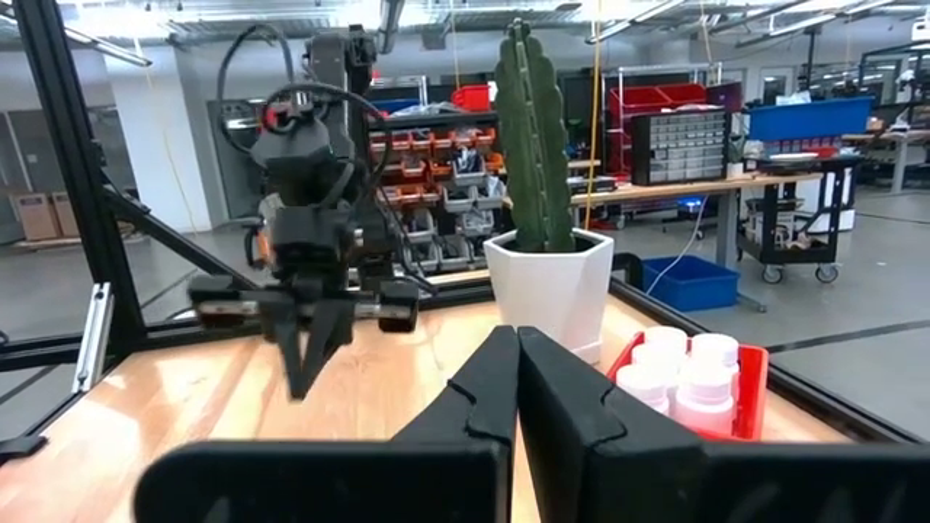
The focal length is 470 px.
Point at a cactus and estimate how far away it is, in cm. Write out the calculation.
Pixel: (534, 137)
Edge pixels: (500, 140), (565, 132)
Size in the image = sqrt((565 - 500)^2 + (140 - 132)^2) = 65 px
Physical size ≈ 6.9 cm
Distance from the camera = focal length * physical size / size in the image = 470 * 6.9 / 65 = 49.9 cm
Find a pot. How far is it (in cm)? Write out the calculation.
Pixel: (550, 285)
Edge pixels: (493, 284), (604, 298)
Size in the image = sqrt((604 - 493)^2 + (298 - 284)^2) = 112 px
Physical size ≈ 12.1 cm
Distance from the camera = focal length * physical size / size in the image = 470 * 12.1 / 112 = 50.8 cm
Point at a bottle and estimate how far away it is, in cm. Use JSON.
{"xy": [705, 408], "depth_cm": 34.9}
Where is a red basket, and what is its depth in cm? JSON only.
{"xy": [753, 356], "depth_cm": 41.5}
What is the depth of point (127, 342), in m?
0.659
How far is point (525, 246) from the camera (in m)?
0.528
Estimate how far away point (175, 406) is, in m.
0.506
